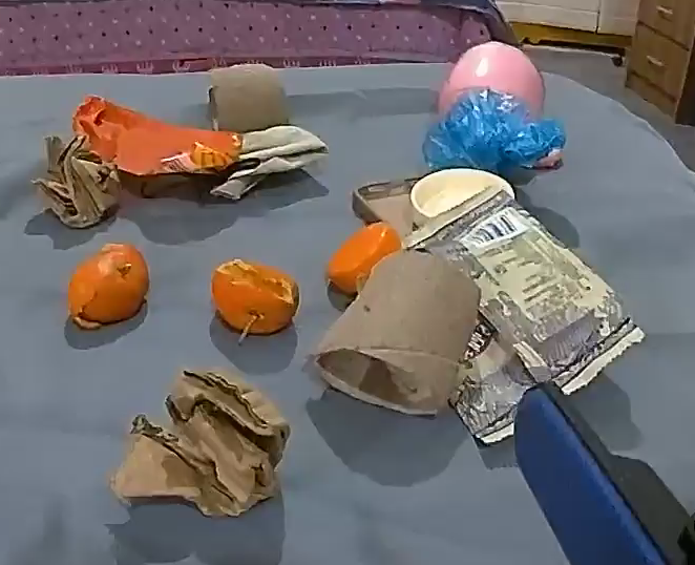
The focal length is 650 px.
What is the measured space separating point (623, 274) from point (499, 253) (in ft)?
0.354

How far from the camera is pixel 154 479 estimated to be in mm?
205

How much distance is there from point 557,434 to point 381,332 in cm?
14.9

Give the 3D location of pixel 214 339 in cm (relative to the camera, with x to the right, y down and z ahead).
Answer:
(-6.0, 2.7, 29.3)

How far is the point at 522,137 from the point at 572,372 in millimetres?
183

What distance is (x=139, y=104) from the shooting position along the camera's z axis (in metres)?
0.486

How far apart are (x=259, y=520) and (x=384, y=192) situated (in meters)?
0.246

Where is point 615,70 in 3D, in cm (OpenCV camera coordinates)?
(118.2, -86.4, 252.4)

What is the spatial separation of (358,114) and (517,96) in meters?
0.129

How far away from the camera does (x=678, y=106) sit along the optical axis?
2.082 m

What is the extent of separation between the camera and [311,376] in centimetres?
28.1

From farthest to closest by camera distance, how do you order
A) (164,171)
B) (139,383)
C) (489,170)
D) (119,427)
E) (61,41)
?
1. (61,41)
2. (489,170)
3. (164,171)
4. (139,383)
5. (119,427)

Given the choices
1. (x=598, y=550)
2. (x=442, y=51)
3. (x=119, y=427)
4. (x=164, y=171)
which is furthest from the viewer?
(x=442, y=51)

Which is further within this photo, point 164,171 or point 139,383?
point 164,171

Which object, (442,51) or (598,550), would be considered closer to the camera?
(598,550)

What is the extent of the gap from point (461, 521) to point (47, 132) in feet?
1.292

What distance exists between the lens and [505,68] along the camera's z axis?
0.450 meters

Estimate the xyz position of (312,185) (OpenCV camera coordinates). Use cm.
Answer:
(-2.2, -6.3, 41.8)

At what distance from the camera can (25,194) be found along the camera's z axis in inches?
14.53

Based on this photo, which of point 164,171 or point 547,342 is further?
point 164,171

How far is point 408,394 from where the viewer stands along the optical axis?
0.864 ft

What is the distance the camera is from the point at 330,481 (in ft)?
0.775

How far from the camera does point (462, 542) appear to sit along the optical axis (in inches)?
8.61
